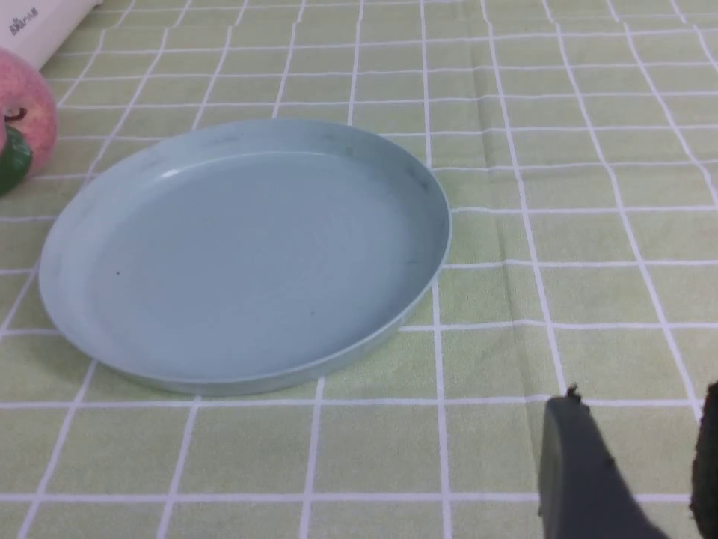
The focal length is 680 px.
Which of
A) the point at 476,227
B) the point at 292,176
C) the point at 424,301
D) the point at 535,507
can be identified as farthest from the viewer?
the point at 292,176

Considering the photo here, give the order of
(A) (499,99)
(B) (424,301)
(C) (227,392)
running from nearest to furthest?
(C) (227,392), (B) (424,301), (A) (499,99)

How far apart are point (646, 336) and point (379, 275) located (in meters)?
0.12

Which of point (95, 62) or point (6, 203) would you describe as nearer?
point (6, 203)

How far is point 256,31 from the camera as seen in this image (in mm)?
530

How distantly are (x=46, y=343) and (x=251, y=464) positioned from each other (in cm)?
11.7

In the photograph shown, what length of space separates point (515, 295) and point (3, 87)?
27.5cm

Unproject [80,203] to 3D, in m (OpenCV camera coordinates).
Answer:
(-0.138, -0.033, 0.342)

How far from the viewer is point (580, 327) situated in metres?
0.29

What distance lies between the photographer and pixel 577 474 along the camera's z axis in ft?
0.28

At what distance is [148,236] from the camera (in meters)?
0.34

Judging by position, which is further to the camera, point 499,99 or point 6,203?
point 499,99

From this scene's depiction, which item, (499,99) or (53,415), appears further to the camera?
(499,99)

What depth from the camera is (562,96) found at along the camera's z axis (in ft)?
1.41

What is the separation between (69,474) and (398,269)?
15.9 cm

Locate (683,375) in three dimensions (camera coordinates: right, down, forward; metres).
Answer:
(0.128, 0.042, 0.265)

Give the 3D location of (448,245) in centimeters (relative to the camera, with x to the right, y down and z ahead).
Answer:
(4.0, -1.1, 30.4)

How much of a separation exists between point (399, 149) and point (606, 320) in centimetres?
14.1

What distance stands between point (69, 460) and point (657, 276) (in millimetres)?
257

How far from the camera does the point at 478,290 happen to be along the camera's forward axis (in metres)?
0.31

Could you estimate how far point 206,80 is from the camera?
475 mm

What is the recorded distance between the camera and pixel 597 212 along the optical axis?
13.48 inches

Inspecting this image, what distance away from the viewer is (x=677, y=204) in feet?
1.12
